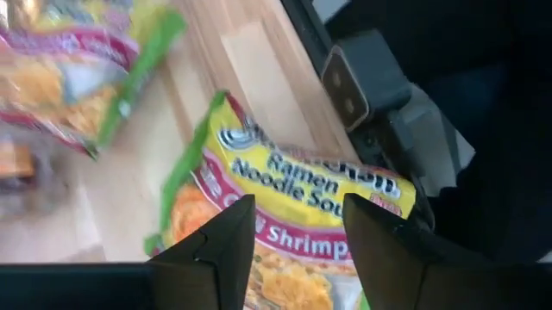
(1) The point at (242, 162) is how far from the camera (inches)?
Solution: Maybe 5.8 in.
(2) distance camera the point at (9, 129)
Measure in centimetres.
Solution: The camera is 17.0 cm from the point at (9, 129).
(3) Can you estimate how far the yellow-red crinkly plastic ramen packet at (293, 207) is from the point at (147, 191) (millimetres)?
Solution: Close to 111 mm.
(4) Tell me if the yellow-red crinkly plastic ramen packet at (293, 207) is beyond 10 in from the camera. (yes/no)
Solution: no
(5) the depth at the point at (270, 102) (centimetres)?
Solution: I'd estimate 20.2 cm.
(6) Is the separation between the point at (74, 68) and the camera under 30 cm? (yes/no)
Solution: yes
